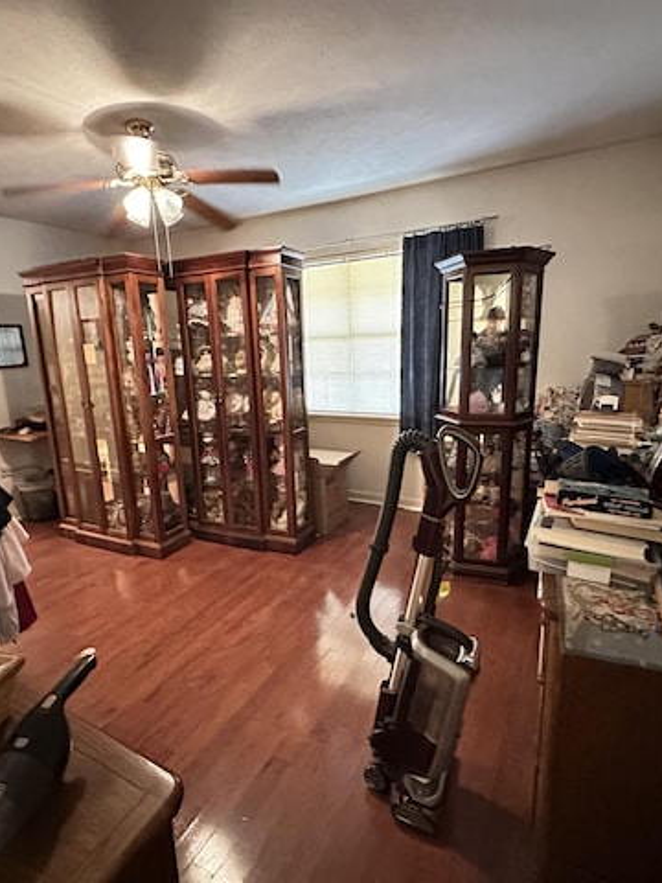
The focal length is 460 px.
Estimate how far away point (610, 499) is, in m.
1.289
